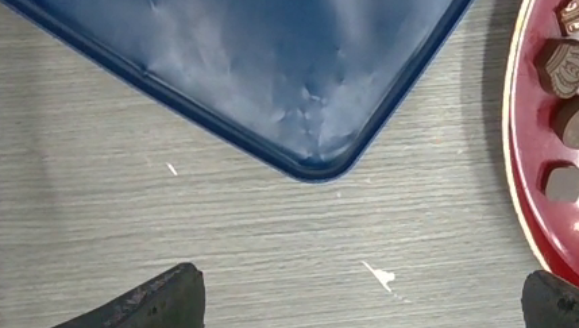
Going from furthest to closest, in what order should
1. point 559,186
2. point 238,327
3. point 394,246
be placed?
point 238,327 → point 394,246 → point 559,186

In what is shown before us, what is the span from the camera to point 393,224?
0.300 metres

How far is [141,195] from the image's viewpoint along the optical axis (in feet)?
0.996

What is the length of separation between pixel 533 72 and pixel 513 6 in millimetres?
32

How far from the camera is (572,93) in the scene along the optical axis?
0.254 metres

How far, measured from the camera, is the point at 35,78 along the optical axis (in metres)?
0.289

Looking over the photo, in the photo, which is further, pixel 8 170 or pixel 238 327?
pixel 238 327

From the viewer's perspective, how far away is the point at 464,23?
266mm

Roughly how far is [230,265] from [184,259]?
0.024 meters

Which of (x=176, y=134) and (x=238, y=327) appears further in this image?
(x=238, y=327)

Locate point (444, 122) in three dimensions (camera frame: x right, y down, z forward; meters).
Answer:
(0.076, -0.021, 0.281)

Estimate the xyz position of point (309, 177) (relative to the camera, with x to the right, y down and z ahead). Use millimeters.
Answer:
(11, 7, 287)

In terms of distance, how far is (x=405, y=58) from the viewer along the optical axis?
271 millimetres

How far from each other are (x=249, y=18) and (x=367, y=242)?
12.5 cm

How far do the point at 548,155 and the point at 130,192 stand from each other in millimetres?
210

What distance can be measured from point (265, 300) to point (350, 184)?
8.1cm

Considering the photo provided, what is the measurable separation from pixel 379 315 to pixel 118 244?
144 mm

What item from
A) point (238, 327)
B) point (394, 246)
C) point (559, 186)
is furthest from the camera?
point (238, 327)

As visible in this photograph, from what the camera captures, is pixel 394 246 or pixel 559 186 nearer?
pixel 559 186

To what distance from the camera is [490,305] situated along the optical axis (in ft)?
1.020

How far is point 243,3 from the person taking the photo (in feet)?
0.883

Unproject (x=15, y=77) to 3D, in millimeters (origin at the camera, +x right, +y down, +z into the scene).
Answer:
(-124, -39, 289)

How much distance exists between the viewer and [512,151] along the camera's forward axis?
0.263 metres
